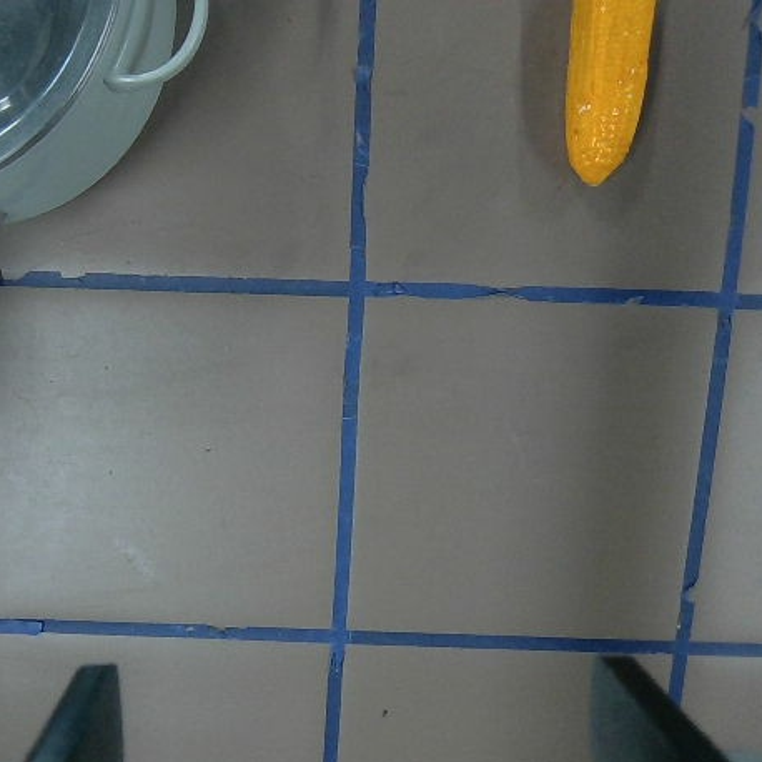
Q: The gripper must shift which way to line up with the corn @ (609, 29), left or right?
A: Right
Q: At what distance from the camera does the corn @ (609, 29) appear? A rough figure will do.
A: 17 inches
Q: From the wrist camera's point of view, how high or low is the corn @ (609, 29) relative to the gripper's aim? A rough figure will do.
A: 9 inches up
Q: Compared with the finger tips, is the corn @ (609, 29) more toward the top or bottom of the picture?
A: Top
